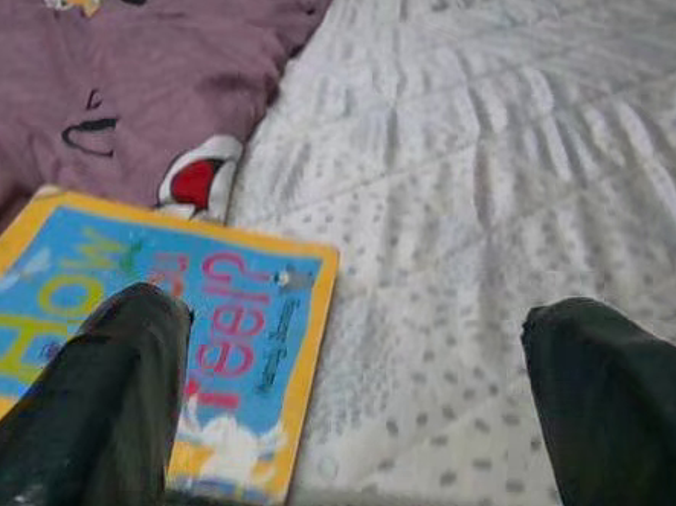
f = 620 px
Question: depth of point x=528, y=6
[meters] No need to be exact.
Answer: 0.85

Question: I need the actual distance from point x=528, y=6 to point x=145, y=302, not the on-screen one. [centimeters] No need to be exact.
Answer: 88

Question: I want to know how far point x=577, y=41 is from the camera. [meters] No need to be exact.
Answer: 0.75

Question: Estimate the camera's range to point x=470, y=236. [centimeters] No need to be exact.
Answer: 42

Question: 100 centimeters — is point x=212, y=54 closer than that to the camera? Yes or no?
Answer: yes

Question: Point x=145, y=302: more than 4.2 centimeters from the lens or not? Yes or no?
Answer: yes

